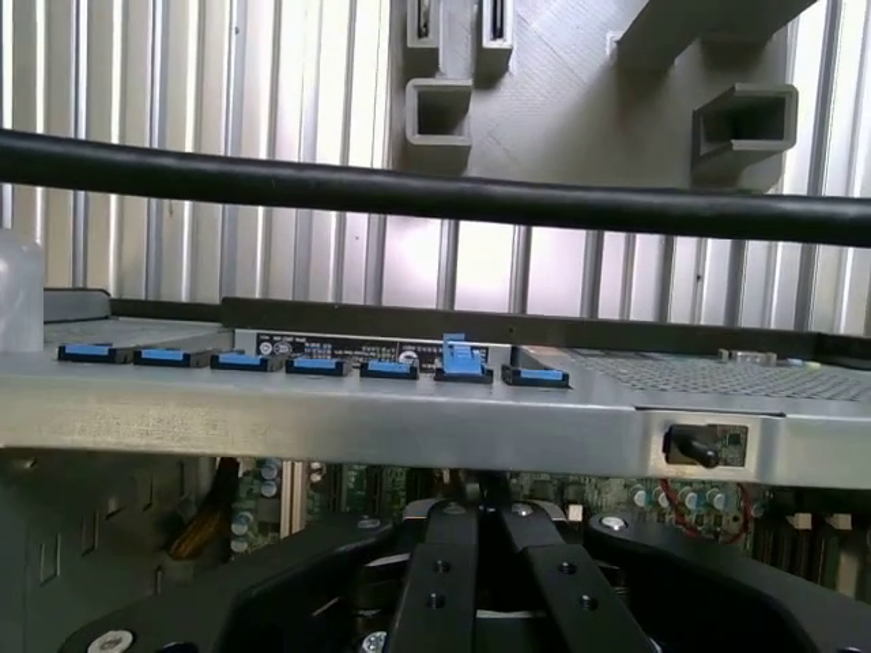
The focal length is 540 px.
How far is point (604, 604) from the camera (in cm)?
7.8
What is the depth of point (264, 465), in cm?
27.3
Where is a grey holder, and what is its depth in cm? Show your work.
Pixel: (745, 128)
Edge pixels: (692, 136), (795, 136)
Span in pixels = 795 - 692 = 103 px
Real span ≈ 4.8 cm
Depth = focal length * real span / span in pixels = 540 * 4.8 / 103 = 25.2 cm
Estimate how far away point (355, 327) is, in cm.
27.7
